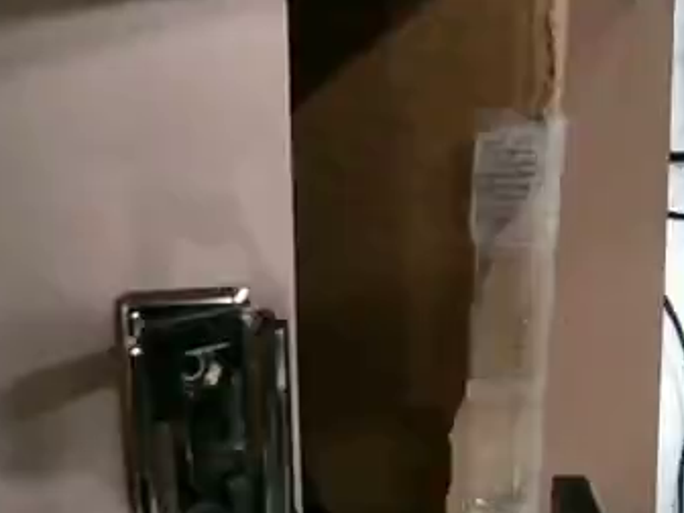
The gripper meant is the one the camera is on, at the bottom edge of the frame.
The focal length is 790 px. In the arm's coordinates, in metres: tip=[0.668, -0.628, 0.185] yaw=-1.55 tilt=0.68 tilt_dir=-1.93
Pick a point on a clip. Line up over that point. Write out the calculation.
Clip: pixel (216, 503)
Where the gripper would land: (324, 441)
Gap right in the image ≈ -0.031 m
Gap up in the image ≈ 0.009 m (measured parallel to the ground, though from here the point appears below the landing spot)
Image right, in the arm's axes = (cos(yaw), sin(yaw)) = (cos(-1.55), sin(-1.55)) = (0.021, -1.000)
Image up, in the arm's axes = (-sin(yaw), cos(yaw)) = (1.000, 0.021)
Move = gap right × image right + gap up × image up = -0.031 × (0.021, -1.000) + 0.009 × (1.000, 0.021) = (0.008, 0.031) m
Target = tip + move = (0.668, -0.628) + (0.008, 0.031) = (0.676, -0.597) m
Distance to move = √(0.008² + 0.031²) = 0.032 m
Already lined up (within 0.02 m)? 0.032 ≥ 0.02, so no
